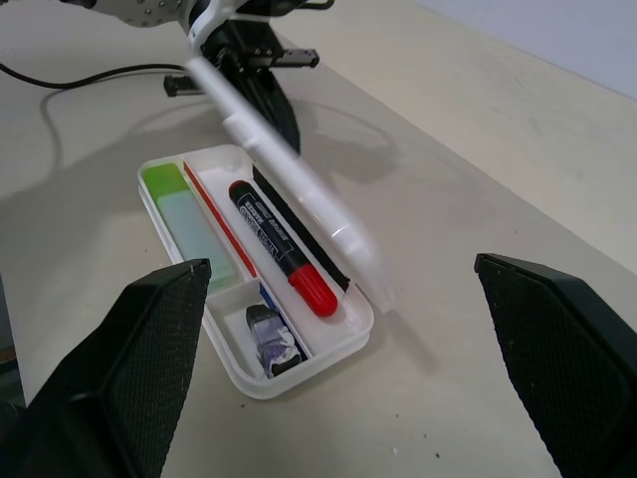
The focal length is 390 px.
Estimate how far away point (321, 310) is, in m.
0.24
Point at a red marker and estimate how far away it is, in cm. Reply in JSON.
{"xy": [304, 278], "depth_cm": 25.3}
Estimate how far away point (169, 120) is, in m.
0.38
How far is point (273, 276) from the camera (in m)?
0.27
